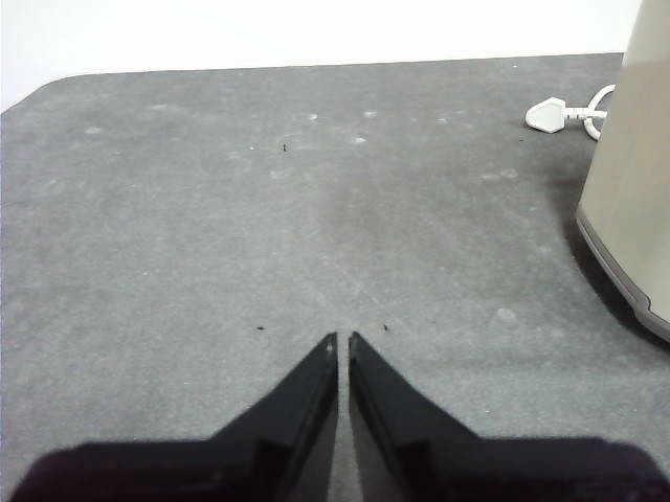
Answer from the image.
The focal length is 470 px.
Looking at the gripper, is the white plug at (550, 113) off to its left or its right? right
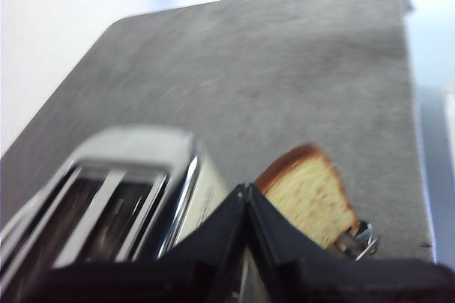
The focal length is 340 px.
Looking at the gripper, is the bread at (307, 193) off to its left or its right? right
